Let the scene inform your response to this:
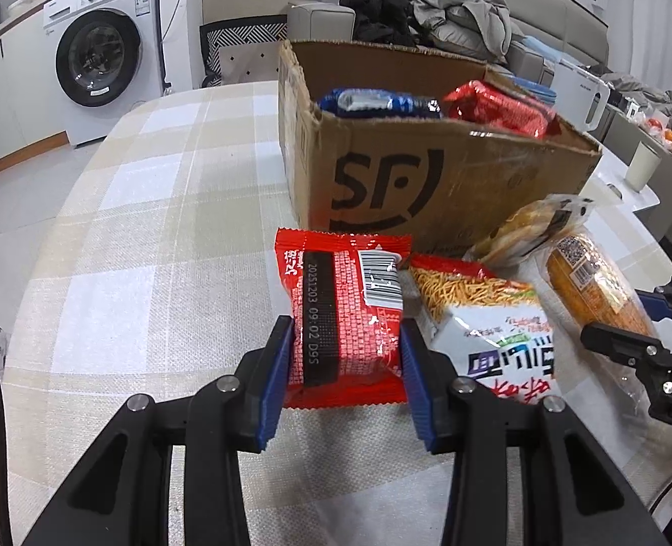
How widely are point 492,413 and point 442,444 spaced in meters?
0.014

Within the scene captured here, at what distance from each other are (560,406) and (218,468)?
0.084 meters

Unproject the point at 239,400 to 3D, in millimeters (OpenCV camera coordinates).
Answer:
(-26, 34, 74)

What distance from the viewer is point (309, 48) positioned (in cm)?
23.6

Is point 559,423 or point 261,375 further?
point 261,375

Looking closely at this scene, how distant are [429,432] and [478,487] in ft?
0.075

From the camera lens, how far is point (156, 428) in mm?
65

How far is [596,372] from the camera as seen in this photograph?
161mm

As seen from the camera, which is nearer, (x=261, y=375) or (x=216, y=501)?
(x=216, y=501)

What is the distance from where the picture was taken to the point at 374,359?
111mm

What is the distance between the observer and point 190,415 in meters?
0.065

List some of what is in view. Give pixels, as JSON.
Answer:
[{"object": "white noodle-snack bag", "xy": [491, 327]}, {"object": "red snack packet", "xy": [343, 317]}, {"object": "bench", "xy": [154, 231]}, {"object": "blue packet", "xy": [381, 103]}, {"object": "cardboard box", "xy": [436, 181]}]

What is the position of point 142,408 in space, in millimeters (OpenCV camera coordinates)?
(-52, 37, 66)

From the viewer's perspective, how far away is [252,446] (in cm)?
6.6

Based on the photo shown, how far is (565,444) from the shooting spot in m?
0.051

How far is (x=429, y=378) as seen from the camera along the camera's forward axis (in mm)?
83

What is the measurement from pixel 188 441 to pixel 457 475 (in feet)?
0.194
